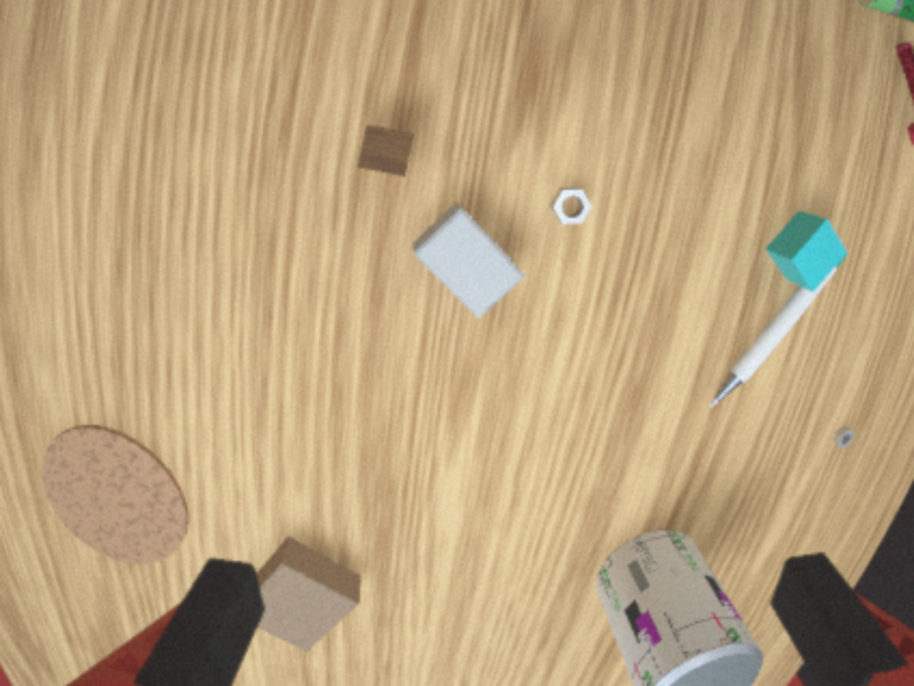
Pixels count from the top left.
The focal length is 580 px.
* **gripper move toward the block at column 384, row 149:** 48 millimetres to the left, 81 millimetres up, 162 millimetres forward
* **forward gap from the jaw tips along the gripper's pointing direction to the marker at column 770, row 337:** 209 millimetres
* **the can at column 675, row 628 distance along gripper axis:** 139 millimetres
* **three-part end effector move to the nut at column 580, row 206:** 40 millimetres to the right, 56 millimetres up, 197 millimetres forward
* **TCP centering move for the point at column 35, row 227:** 242 millimetres to the left, 59 millimetres up
